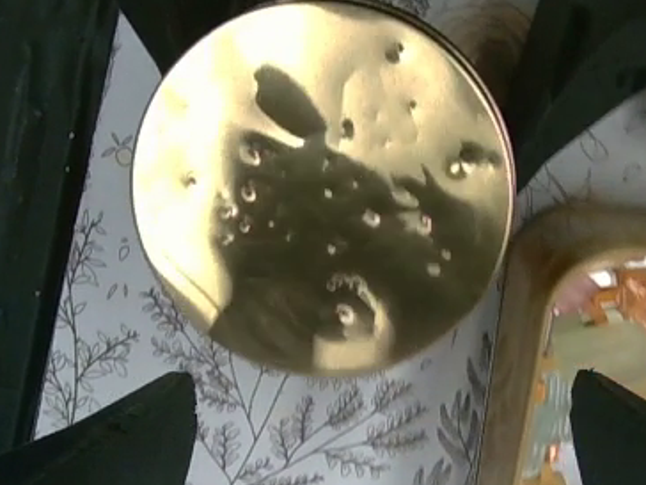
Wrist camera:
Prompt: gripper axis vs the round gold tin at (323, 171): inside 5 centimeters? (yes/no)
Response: yes

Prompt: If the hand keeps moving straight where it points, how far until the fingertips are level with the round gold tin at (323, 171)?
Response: about 3.3 centimeters

